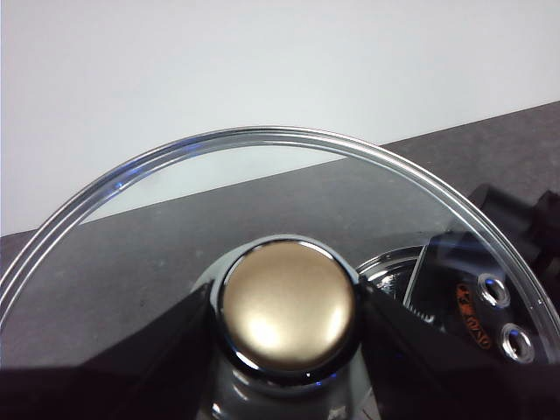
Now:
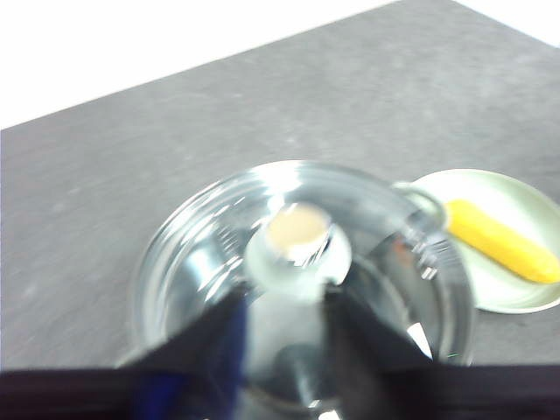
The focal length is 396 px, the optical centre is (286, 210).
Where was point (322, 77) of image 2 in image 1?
[474, 167]
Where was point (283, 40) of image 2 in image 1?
[436, 134]
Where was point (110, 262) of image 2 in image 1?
hidden
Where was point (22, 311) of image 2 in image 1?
hidden
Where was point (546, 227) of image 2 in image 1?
out of view
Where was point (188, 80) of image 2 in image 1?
[350, 163]
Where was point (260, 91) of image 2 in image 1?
hidden
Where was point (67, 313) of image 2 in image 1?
hidden
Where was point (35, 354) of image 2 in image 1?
hidden
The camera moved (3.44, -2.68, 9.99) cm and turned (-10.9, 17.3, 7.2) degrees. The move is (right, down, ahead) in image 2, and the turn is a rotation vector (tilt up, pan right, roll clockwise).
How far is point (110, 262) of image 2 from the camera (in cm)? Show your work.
Same point in image 1: hidden, so can't triangulate
Depth by eye ≈ 47.1 cm
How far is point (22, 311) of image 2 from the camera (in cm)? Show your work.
Same point in image 1: hidden, so can't triangulate
Depth by eye ≈ 43.3 cm
